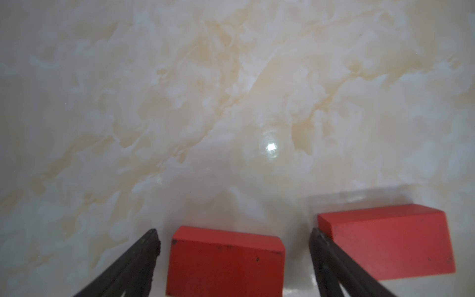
> In the tool frame, what is the left/right and up/down move toward the red brick near x=226, y=264, in cm? Reply in plain English.
The move is 0.4 cm to the left and 0.3 cm down.
> How far away does the red brick near x=226, y=264 sit from the point where this was shot, in cm? Reply in plain English.
Estimated at 8.6 cm.
